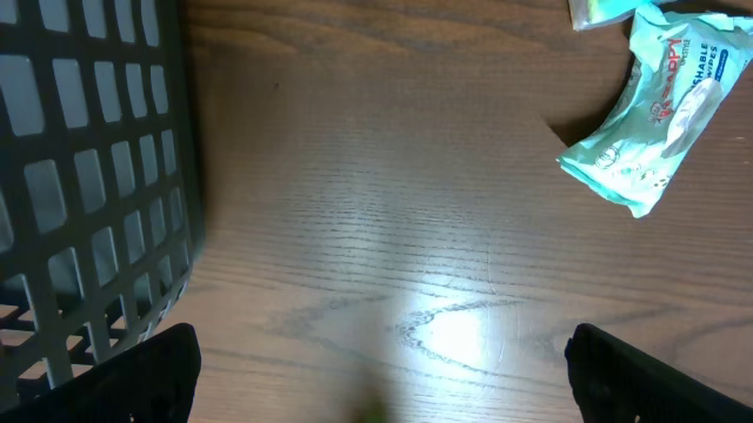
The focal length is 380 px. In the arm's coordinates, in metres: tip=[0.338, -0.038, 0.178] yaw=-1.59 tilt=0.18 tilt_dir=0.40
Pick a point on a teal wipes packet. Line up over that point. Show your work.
Teal wipes packet: at (691, 48)
Where the gripper would land: (397, 183)
Error right in the image ≈ 0.152 m
Error up in the image ≈ 0.086 m
Image right, in the arm's axes = (cos(yaw), sin(yaw)) = (cos(-1.59), sin(-1.59)) = (-0.019, -1.000)
Image up, in the arm's axes = (-sin(yaw), cos(yaw)) = (1.000, -0.019)
Move = error right × image right + error up × image up = 0.152 × (-0.019, -1.000) + 0.086 × (1.000, -0.019) = (0.083, -0.154) m
Target = tip + move = (0.338, -0.038) + (0.083, -0.154) = (0.421, -0.192) m
Distance to move = √(0.083² + (-0.154)²) = 0.175 m
Already lined up (within 0.02 m)? 0.175 ≥ 0.02, so no
